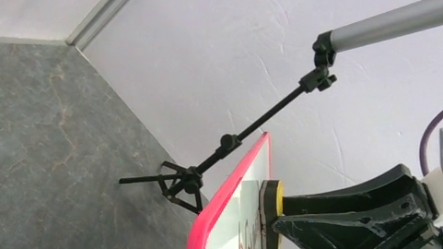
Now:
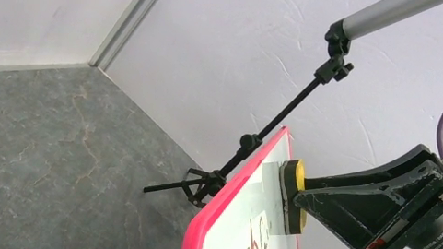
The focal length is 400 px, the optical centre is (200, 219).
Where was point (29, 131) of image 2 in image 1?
[5, 111]
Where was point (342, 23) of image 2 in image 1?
[329, 35]
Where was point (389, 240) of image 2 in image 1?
moved
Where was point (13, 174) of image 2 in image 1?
out of view
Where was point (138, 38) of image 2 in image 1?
[120, 21]
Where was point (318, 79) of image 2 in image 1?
[302, 87]
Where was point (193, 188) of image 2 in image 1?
[168, 183]
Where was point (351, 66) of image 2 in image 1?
[334, 78]
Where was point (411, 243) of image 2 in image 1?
moved
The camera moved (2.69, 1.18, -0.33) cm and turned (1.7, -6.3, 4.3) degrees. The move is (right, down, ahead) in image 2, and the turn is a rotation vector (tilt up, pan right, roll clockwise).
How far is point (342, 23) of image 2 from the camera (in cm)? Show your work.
Same point in image 1: (329, 35)
Lens distortion: small
With the camera's turn undone = (329, 35) rotated by (-1.7, 6.3, -4.3) degrees = (363, 31)
Disparity in x = 363 - 342 = 21 px
Pixels from centre = 363 - 200 = 163 px
Depth = (focal length · move right - pixels from centre · move ahead) / disparity = (400 · 2.69 - 163 · (-0.33)) / 21 = (1076 - (-53.79)) / 21 = 1129.79 / 21 = 53.8 cm
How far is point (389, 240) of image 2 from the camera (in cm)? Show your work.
Same point in image 1: it moved, so can't triangulate
Depth ≈ 35.5 cm
